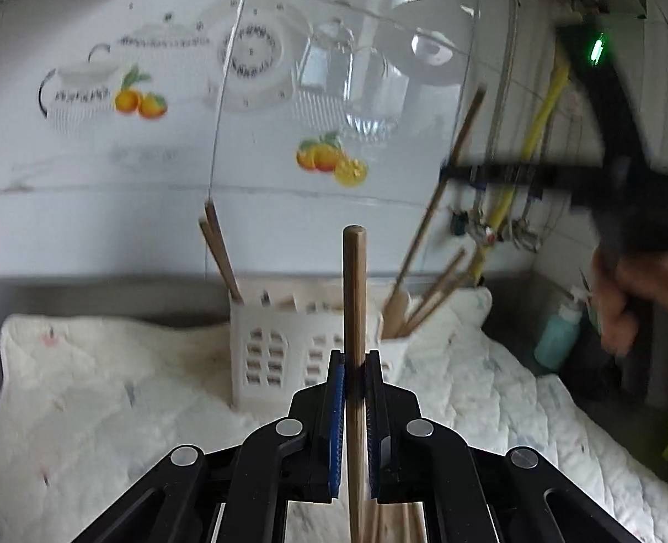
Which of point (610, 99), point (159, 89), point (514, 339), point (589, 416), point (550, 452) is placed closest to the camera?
point (610, 99)

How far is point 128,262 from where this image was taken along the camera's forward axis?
14.20 inches

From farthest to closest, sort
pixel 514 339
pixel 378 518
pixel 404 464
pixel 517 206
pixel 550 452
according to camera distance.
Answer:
pixel 514 339 → pixel 517 206 → pixel 550 452 → pixel 378 518 → pixel 404 464

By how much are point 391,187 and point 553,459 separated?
0.429 meters

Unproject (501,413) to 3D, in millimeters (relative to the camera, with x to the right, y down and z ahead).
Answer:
(227, 197, 399)

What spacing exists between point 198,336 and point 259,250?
13.1cm

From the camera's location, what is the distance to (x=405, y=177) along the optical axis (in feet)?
1.506

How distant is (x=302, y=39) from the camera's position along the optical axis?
32.9cm

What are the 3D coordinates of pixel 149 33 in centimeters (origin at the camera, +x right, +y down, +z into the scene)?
(-20.6, -25.5, 26.1)

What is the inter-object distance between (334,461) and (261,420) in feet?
1.010

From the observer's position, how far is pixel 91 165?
29.8 centimetres

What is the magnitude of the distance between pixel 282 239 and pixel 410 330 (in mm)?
196

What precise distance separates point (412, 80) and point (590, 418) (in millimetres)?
579

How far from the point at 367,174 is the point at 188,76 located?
0.847 feet

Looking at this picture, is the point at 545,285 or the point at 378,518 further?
the point at 545,285

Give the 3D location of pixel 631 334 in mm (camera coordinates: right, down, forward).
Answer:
(163, 35, 131)

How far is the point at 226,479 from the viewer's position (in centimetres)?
6.7

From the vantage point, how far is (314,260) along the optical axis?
1.507 ft

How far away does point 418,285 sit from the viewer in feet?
1.719

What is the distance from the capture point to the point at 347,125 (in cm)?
39.7

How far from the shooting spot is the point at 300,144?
387mm

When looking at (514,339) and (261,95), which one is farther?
(514,339)

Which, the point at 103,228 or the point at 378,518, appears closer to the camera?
the point at 378,518
